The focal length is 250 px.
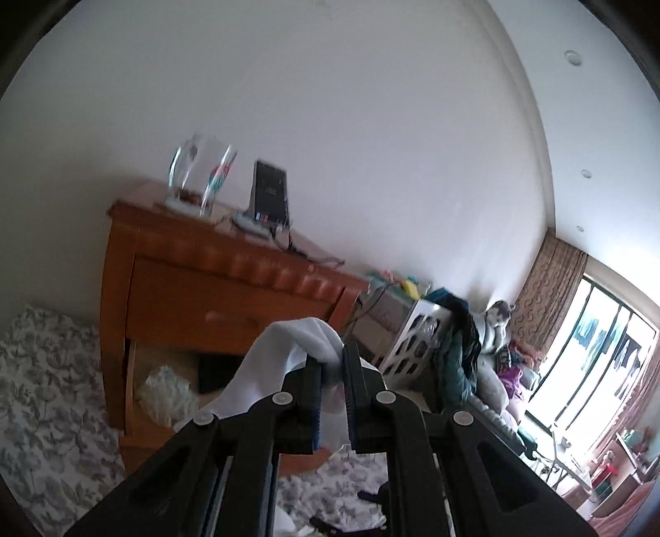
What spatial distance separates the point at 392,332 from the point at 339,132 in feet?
2.53

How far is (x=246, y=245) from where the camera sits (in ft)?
1.17

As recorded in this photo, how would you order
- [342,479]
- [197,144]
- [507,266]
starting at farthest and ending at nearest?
[507,266] → [342,479] → [197,144]

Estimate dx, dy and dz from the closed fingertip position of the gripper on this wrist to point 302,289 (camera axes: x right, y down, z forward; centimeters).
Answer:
(-4.8, -2.4, 32.7)

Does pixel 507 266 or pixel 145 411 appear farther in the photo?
pixel 507 266

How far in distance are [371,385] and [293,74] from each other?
841 millimetres

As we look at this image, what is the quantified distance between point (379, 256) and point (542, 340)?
3.29 metres

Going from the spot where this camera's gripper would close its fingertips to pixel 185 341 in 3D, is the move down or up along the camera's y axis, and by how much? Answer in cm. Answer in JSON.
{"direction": "down", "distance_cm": 6.5}

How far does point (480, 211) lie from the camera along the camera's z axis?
1382 millimetres

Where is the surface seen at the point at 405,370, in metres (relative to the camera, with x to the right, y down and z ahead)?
(0.358, 0.407, 1.099)

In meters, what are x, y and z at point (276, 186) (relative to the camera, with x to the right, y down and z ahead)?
(-0.101, -0.187, 0.454)

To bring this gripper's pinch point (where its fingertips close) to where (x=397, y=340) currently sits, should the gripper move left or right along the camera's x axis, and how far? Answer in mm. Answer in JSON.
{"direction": "right", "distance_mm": 253}

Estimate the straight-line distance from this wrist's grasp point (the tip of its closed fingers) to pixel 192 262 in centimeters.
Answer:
29.1

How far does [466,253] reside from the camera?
1474mm

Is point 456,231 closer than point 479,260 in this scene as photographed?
Yes

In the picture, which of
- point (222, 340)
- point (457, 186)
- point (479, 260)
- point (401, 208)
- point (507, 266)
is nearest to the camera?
point (222, 340)

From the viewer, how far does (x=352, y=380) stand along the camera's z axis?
3.59 inches

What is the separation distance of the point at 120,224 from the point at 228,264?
179 millimetres

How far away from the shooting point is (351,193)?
87.0 cm

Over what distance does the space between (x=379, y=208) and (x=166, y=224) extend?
83.2 centimetres

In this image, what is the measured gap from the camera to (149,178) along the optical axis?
51.4 centimetres

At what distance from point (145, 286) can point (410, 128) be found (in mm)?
1048

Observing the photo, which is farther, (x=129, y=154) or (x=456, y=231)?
(x=456, y=231)

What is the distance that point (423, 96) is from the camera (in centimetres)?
81.9

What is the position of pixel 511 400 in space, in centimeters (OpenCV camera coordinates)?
(152.0, 97.6, 153.2)

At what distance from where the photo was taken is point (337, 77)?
25.10 inches

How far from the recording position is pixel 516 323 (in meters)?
2.90
